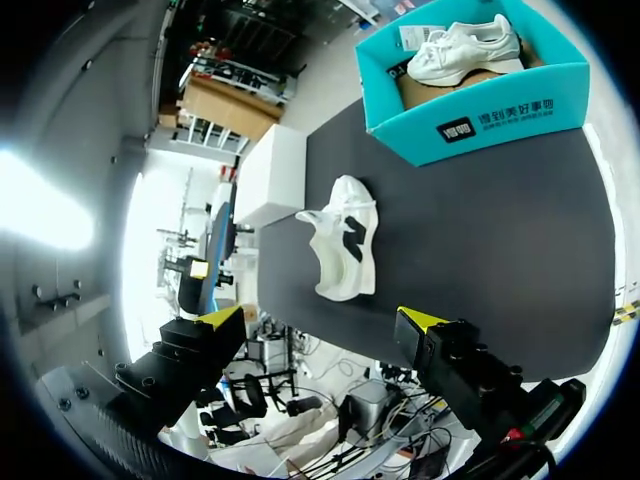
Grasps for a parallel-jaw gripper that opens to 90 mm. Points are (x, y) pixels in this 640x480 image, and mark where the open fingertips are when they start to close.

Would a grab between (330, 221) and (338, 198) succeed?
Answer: No

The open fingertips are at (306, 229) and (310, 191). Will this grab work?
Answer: Yes

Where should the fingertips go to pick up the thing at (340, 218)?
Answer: [[308, 227], [315, 206]]

